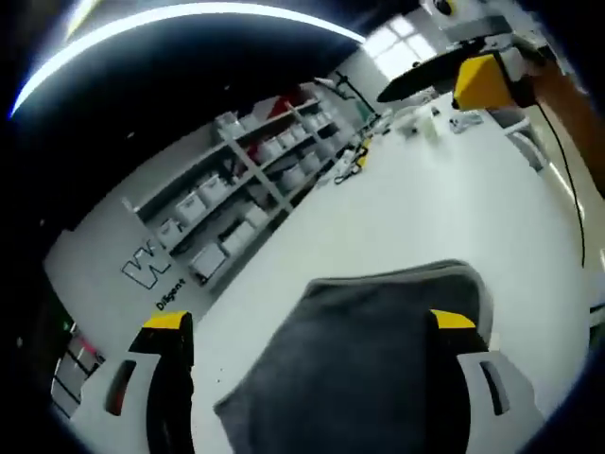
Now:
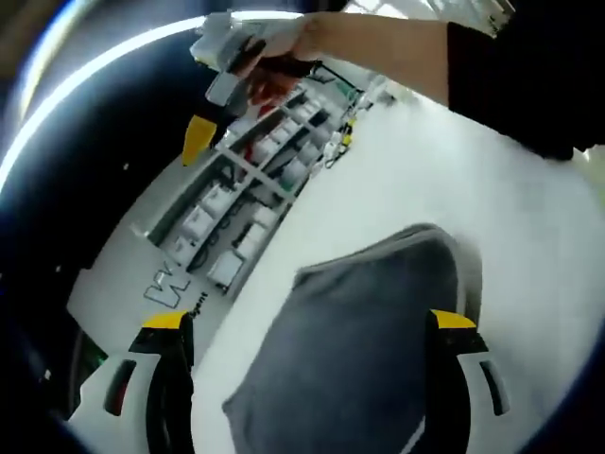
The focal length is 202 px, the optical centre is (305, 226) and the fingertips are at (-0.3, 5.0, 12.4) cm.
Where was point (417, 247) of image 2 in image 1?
[447, 278]
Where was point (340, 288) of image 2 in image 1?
[365, 305]
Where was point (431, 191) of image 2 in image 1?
[458, 231]
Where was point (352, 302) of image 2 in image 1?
[376, 321]
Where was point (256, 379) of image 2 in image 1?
[257, 384]
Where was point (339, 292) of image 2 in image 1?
[367, 309]
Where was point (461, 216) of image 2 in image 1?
[488, 256]
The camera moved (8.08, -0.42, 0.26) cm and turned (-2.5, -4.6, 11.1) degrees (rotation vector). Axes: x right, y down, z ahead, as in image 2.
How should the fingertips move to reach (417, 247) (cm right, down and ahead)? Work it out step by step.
Same point in image 1: (447, 278)
Lens distortion: too large to triangulate
Estimated depth ≈ 16.9 cm
Right of the camera ≈ 10.5 cm
Down from the camera ≈ 1.9 cm
From the fingertips = (right, down, depth) - fingertips = (10.5, 1.9, 16.9) - (-0.3, 5.0, 12.4) = (10.8, -3.1, 4.5) cm
Between the fingers? no
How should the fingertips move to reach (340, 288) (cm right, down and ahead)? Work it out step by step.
Same point in image 1: (365, 305)
Lens distortion: too large to triangulate
Estimated depth ≈ 26.3 cm
Right of the camera ≈ 4.8 cm
Down from the camera ≈ 8.3 cm
From the fingertips = (right, down, depth) - fingertips = (4.8, 8.3, 26.3) - (-0.3, 5.0, 12.4) = (5.1, 3.3, 13.9) cm
Between the fingers? no
